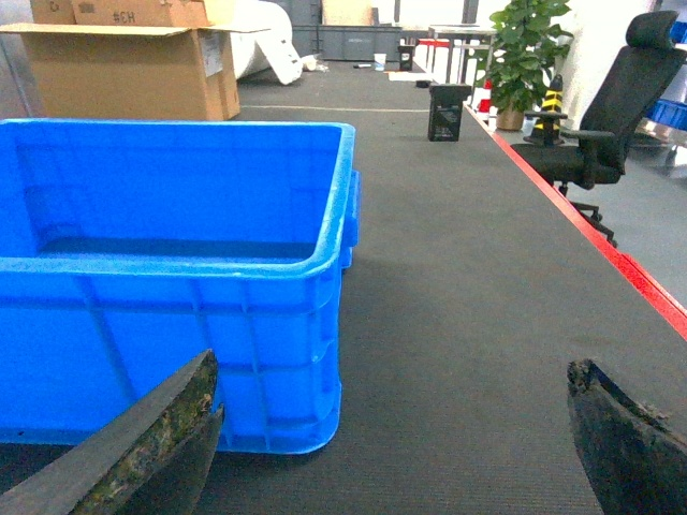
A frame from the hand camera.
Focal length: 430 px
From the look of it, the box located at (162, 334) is 259 millimetres from the camera.
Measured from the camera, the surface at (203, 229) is 568 millimetres away.
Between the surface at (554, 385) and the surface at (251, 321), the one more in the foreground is the surface at (251, 321).
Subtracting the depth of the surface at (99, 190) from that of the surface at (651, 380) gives -153 millimetres.
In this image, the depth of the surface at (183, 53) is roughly 1023 millimetres.
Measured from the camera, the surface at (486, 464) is 318 millimetres away.
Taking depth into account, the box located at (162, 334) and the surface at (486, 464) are 246 millimetres apart.
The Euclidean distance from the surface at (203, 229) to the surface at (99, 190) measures 136 millimetres.
